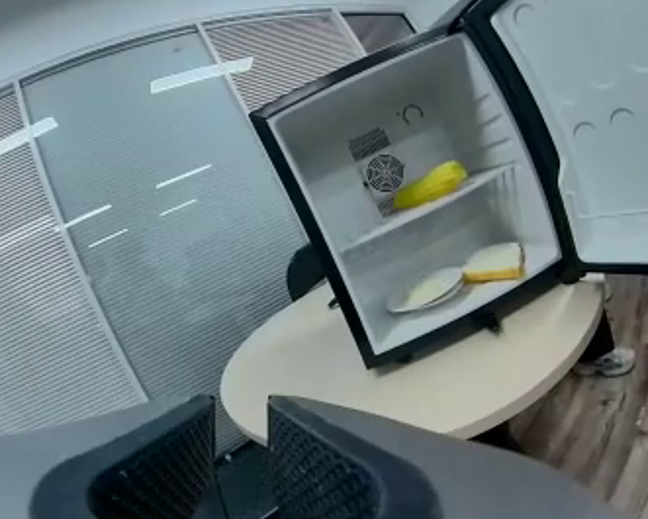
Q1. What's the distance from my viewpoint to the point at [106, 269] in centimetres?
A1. ~109.2 cm

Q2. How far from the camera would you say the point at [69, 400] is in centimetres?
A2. ~94.3 cm

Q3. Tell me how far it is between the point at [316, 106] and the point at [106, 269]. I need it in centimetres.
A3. ~119.2 cm

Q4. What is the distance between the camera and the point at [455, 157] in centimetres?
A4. ~65.6 cm

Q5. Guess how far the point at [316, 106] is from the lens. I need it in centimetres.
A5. ~45.4 cm

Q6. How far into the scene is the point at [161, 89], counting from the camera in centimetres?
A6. ~130.4 cm

